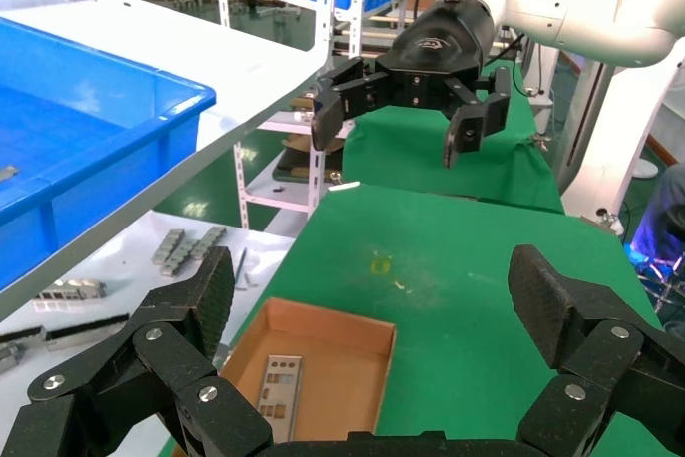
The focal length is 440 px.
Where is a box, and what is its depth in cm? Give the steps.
Position in the image: (343, 342)
Edge pixels: (296, 413), (320, 307)
Apparent size = sqrt((320 - 296)**2 + (413 - 307)**2) = 109 px
Actual size ~ 13.6 cm
Depth = focal length * actual size / apparent size = 440 * 13.6 / 109 = 54.9 cm
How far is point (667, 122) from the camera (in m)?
2.991
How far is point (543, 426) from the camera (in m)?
0.076
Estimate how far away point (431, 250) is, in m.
0.785
